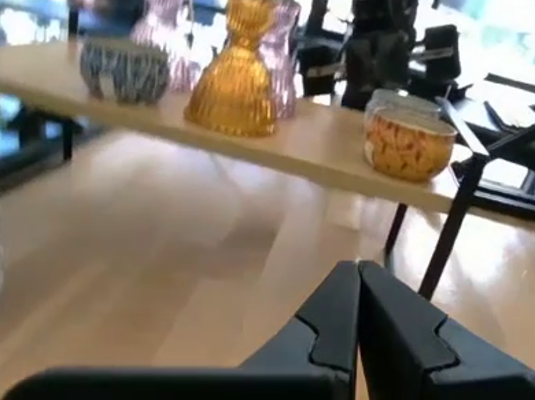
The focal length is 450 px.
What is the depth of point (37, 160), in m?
0.504
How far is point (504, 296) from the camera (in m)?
0.482
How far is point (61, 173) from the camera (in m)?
0.497
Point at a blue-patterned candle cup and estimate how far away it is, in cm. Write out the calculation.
Pixel: (124, 67)
Edges: (80, 69), (168, 74)
Size in the image = sqrt((168 - 80)^2 + (74 - 69)^2) = 88 px
Actual size: about 5.8 cm
Depth = focal length * actual size / size in the image = 450 * 5.8 / 88 = 29.7 cm
